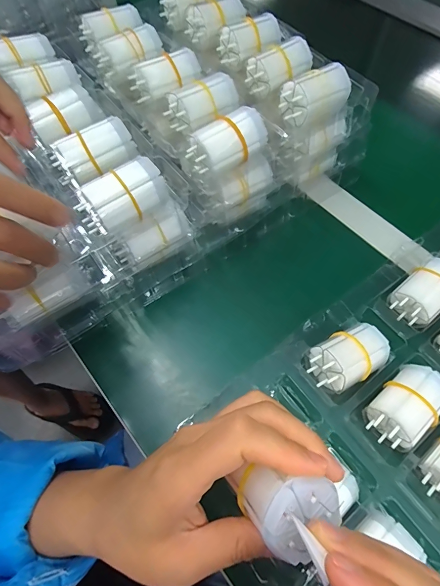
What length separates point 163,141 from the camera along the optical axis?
32.6cm

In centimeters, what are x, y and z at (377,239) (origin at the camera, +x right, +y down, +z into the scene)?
(16.8, -5.7, 35.7)

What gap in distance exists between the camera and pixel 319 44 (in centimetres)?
117.2

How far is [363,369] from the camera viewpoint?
254mm

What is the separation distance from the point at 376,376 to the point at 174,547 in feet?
0.61

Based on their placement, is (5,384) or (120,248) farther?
(5,384)

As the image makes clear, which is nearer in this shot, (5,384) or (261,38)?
(261,38)

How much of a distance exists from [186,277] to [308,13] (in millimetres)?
1311

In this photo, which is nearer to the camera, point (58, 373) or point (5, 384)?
point (5, 384)

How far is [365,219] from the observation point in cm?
36.6

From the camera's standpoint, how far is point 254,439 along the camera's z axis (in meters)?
0.15

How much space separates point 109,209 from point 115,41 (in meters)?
0.19

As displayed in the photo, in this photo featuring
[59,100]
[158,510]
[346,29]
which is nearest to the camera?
[158,510]

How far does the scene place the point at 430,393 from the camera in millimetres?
247

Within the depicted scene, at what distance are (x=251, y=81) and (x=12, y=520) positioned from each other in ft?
1.28

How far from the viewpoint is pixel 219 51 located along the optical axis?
34.1cm

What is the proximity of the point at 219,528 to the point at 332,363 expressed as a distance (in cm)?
13.5

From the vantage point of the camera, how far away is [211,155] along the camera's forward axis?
0.859 feet

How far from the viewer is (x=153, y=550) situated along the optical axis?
0.521 ft

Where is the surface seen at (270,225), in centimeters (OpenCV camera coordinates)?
(5.4, -7.2, 35.7)

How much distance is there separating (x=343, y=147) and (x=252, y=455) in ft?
1.10

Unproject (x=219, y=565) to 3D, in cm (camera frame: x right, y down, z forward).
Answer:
(0.0, 13.1, 16.1)

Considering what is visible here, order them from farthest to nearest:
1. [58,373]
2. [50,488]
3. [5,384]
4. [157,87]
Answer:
[58,373]
[5,384]
[157,87]
[50,488]
